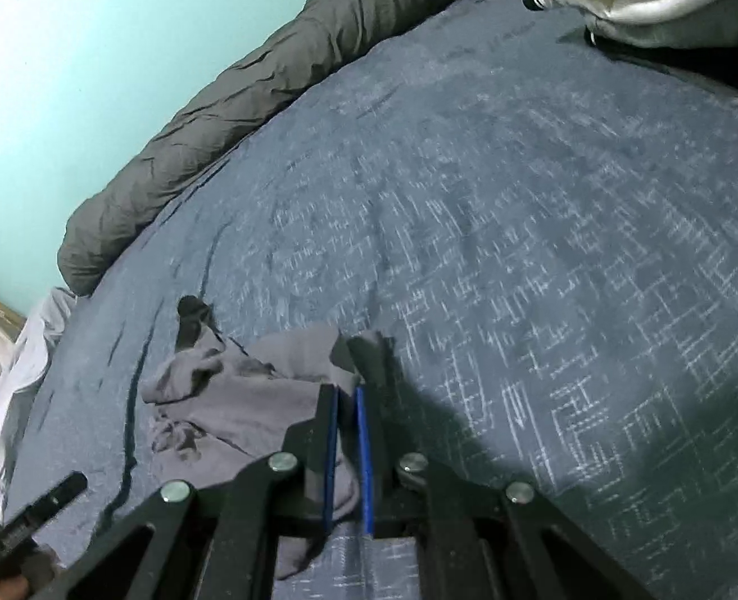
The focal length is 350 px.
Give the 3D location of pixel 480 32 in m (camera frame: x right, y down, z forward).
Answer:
(0.181, -0.416, 0.400)

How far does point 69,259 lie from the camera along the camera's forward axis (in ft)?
2.752

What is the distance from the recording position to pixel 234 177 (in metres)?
0.602

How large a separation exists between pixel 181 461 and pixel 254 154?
24.16 inches

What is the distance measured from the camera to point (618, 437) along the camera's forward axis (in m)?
0.090

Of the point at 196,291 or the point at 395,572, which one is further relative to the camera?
the point at 196,291

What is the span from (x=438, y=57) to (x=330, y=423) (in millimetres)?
526

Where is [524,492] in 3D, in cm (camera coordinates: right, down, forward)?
(3.6, 4.4, 6.4)

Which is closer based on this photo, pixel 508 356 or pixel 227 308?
pixel 508 356

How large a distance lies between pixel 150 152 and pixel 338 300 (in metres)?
0.990

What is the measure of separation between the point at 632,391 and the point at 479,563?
9.2cm

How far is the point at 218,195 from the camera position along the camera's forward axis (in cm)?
58.9

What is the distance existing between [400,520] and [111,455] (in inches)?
15.65

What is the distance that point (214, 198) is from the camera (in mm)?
594

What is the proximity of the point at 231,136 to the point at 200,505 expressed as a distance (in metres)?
0.891

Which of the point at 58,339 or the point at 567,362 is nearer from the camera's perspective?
the point at 567,362

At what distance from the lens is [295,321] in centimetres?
24.0

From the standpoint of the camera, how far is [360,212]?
27.5 cm

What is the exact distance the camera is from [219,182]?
25.93 inches

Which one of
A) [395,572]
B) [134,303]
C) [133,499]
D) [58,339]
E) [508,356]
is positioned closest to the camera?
[395,572]

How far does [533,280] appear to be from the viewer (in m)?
0.155

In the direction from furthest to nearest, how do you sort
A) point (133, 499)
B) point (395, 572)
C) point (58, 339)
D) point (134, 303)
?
point (58, 339) > point (134, 303) > point (133, 499) > point (395, 572)

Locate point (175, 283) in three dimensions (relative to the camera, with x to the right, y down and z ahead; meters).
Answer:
(-0.277, -0.025, 0.440)
